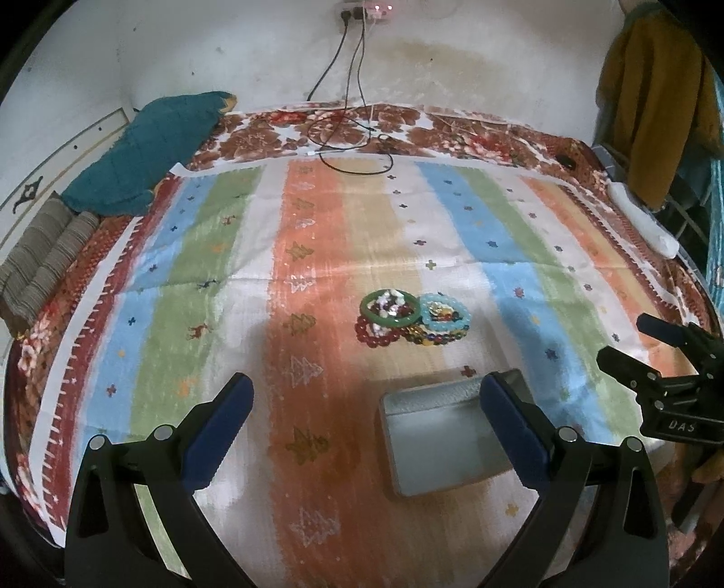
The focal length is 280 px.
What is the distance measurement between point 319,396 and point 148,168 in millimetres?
729

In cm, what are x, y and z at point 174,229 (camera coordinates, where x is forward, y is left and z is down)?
(44.3, 38.2, -13.8)

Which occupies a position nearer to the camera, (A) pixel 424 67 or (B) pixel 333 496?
(B) pixel 333 496

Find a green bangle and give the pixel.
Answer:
[389, 306]

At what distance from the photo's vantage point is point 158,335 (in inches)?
11.82

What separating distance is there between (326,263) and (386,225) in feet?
0.46

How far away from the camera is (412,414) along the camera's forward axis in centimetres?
26.5

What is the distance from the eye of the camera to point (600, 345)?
1.088 feet

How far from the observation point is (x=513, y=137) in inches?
32.70

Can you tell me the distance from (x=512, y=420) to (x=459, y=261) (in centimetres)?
36.7

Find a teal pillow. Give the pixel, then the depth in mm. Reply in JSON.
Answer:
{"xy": [150, 149], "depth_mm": 511}

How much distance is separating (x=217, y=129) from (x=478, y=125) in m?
0.93

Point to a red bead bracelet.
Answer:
[369, 337]

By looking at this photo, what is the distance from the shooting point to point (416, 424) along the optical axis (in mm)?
260

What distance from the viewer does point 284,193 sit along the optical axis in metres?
0.52

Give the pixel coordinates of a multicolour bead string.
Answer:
[429,337]

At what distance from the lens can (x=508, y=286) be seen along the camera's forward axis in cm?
40.0

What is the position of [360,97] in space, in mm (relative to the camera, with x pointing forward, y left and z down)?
(825, 22, -732)

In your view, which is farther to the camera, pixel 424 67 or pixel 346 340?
pixel 424 67

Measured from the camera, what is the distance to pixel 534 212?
578 mm

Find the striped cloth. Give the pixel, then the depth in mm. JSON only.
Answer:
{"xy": [317, 235], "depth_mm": 443}

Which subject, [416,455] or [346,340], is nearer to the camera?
[416,455]

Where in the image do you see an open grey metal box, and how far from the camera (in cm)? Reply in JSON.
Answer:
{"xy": [440, 437], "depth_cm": 25.2}
